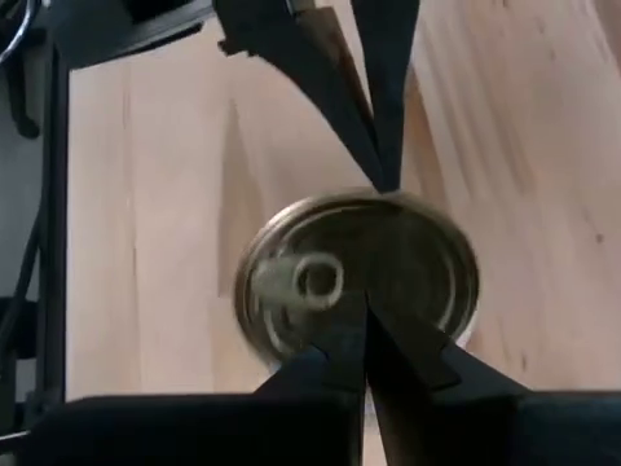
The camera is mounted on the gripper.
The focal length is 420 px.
The camera sees the spot at pixel 267,249 at a depth of sixteen centimetres.
The spot at pixel 12,246 has a depth from the camera of one hundred forty-three centimetres.
The direct distance between the spot at pixel 566,71 and the spot at pixel 12,246 works out to one hundred sixty-seven centimetres.
Ranking the spot at pixel 229,196 and the spot at pixel 118,121 by depth, the farther comes out as the spot at pixel 118,121.
In this photo, of the spot at pixel 172,313 and the spot at pixel 566,71, the more distant one is the spot at pixel 172,313.
